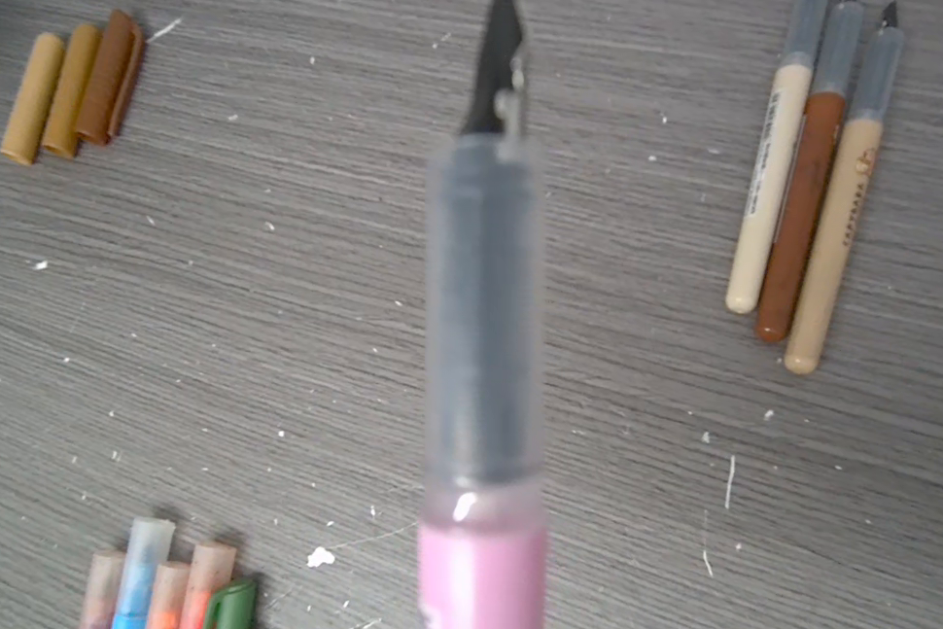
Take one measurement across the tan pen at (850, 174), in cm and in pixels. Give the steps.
Physical size ≈ 12.6 cm
Opposite edges: (798, 374), (896, 5)
Size in the image = sqrt((896 - 798)^2 + (374 - 5)^2) = 382 px
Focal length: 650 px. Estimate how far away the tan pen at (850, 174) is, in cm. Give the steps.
Depth = focal length * physical size / size in the image = 650 * 12.6 / 382 = 21.4 cm
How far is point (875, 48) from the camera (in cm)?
21.9
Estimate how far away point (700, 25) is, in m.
0.247
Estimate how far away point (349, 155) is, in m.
0.279
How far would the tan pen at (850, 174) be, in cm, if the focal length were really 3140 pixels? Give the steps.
Depth = focal length * physical size / size in the image = 3140 * 12.6 / 382 = 103.6 cm
